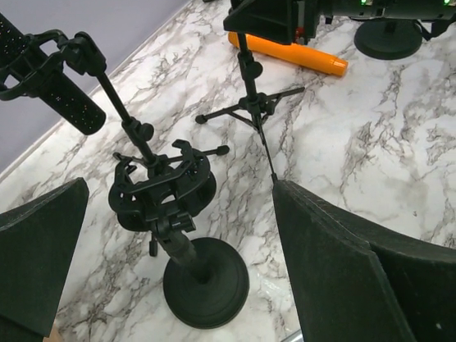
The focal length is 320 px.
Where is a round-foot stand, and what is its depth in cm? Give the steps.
Pixel: (207, 305)
Edge pixels: (174, 313), (240, 255)
Size in the image = √((240 - 174)² + (313 - 255)²) = 88 px
Physical size ≈ 10.7 cm
Depth = focal length × physical size / size in the image = 320 × 10.7 / 88 = 38.9 cm
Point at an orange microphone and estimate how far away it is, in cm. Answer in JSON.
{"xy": [296, 54], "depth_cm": 58.1}
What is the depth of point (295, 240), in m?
0.119
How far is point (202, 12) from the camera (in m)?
0.767
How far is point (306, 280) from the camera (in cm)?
10.8
